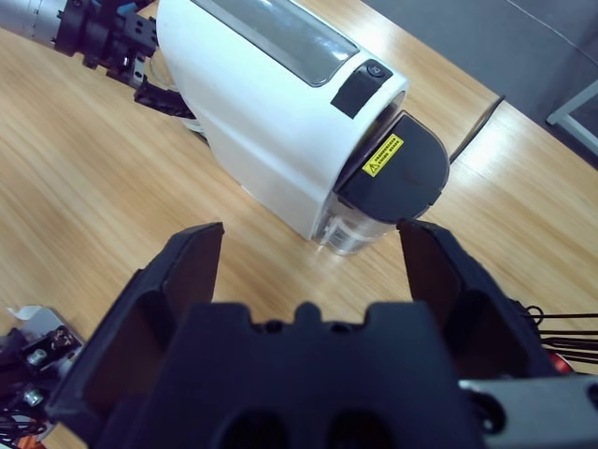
depth to the point at (35, 203):
362 millimetres.
camera range to the point at (293, 162):
229 millimetres.
the point at (169, 156) to the point at (35, 203) straight line:
183 millimetres.
